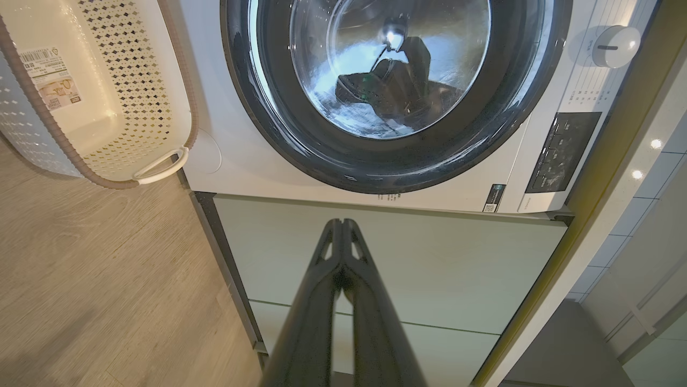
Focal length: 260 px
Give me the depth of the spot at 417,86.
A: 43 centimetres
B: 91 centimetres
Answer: A
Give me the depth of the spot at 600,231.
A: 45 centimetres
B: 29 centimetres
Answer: A
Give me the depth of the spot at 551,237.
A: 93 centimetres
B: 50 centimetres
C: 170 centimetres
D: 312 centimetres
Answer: B
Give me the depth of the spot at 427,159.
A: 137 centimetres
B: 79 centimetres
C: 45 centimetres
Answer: C
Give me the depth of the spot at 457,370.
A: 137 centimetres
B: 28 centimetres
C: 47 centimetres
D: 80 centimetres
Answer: D
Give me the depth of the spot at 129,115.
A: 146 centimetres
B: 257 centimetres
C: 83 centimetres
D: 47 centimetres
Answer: D
